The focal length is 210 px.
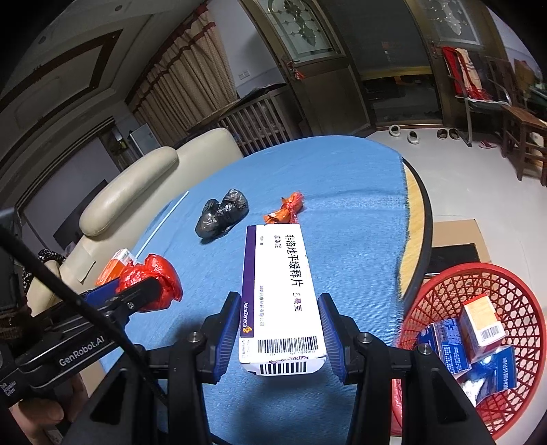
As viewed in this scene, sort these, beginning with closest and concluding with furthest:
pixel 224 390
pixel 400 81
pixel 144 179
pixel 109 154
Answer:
pixel 224 390 < pixel 144 179 < pixel 400 81 < pixel 109 154

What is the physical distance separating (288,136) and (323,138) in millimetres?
1607

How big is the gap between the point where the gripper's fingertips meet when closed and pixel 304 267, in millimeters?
27

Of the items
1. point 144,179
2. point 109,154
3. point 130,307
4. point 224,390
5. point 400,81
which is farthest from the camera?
point 109,154

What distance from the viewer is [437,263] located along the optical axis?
32.5 cm

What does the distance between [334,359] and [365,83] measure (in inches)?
111.27

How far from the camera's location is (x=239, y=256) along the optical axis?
1.098ft

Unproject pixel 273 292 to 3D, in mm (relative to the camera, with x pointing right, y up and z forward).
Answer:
(-2, -31, 122)

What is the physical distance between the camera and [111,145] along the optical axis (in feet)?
10.19

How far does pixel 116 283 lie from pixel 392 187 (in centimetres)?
39.5

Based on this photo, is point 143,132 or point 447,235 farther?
point 143,132

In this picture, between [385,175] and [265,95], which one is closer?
[385,175]

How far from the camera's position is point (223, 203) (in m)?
0.41

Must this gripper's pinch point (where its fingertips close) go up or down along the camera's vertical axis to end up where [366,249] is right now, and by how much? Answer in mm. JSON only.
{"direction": "up", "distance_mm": 26}

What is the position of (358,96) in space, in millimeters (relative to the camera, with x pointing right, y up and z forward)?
(888, 1576, 1770)

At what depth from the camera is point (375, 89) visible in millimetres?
1847

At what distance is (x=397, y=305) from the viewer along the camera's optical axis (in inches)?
6.64

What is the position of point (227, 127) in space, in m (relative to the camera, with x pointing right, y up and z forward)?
(-0.590, 1.348, 2.195)

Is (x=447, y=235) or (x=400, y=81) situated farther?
(x=400, y=81)

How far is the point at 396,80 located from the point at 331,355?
284.6 centimetres

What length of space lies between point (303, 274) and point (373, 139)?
2383 mm

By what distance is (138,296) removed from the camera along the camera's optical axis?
128mm

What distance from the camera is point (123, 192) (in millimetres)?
626

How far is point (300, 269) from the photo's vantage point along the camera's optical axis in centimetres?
13.7

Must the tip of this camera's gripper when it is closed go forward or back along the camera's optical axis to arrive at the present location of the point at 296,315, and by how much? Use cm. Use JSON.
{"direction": "back", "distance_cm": 2.0}

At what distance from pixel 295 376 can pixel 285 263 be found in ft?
0.37

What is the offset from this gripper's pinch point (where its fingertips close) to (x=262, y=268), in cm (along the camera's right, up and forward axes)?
(-1.1, 1.8, 0.9)
